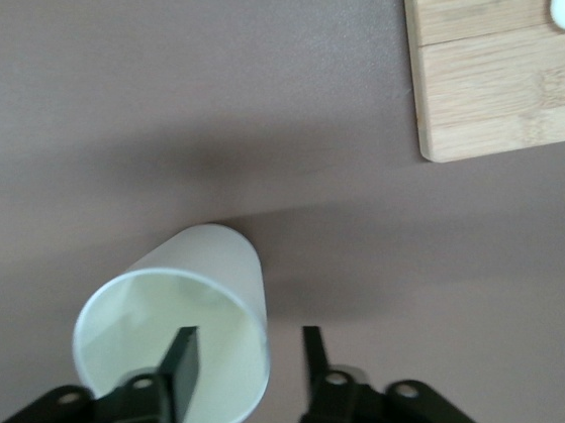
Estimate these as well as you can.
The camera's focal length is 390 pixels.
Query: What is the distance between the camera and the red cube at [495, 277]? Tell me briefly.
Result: I don't see the red cube anywhere in the frame.
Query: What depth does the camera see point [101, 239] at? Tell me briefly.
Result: It's about 223 millimetres away.
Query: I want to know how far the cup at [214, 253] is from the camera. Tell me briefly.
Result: Around 169 millimetres.
